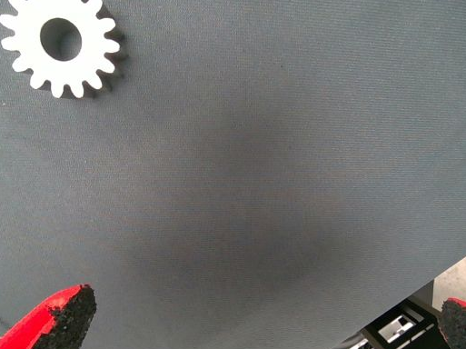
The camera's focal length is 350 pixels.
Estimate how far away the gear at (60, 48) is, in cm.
12.5
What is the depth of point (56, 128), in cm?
16.1
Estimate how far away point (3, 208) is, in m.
0.17
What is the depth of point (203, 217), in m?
0.18
